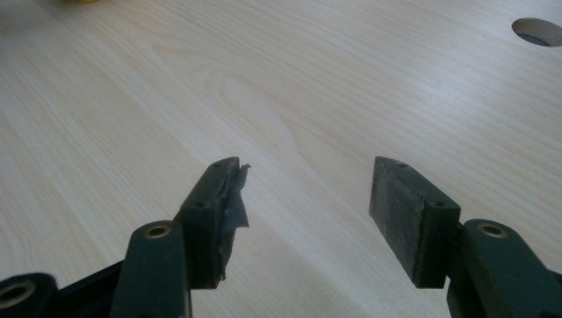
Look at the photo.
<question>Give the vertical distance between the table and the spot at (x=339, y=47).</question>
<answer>Roughly 0.0 cm</answer>
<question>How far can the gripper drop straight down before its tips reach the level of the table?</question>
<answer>Roughly 7.6 cm</answer>
